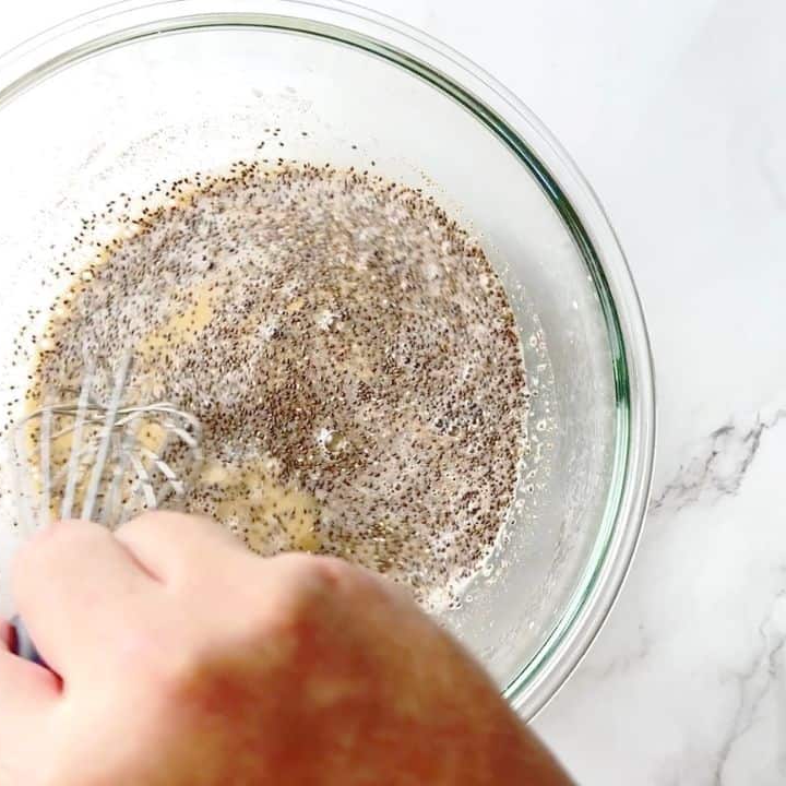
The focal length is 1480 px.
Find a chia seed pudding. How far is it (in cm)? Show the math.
Pixel: (311, 361)
Edges: (95, 216), (512, 499)
Size in pixels = √((512 - 95)² + (499 - 216)²) = 504 px
Physical size ≈ 15.3 cm
Depth = focal length · physical size / size in pixels = 1480 · 15.3 / 504 = 44.9 cm
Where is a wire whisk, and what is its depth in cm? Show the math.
Pixel: (105, 453)
Edges: (16, 469), (202, 433)
Size in pixels = √((202 - 16)² + (469 - 433)²) = 189 px
Physical size ≈ 5.7 cm
Depth = focal length · physical size / size in pixels = 1480 · 5.7 / 189 = 44.6 cm
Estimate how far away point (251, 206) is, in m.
0.45
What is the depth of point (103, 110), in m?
0.45
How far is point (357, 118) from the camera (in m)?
0.45
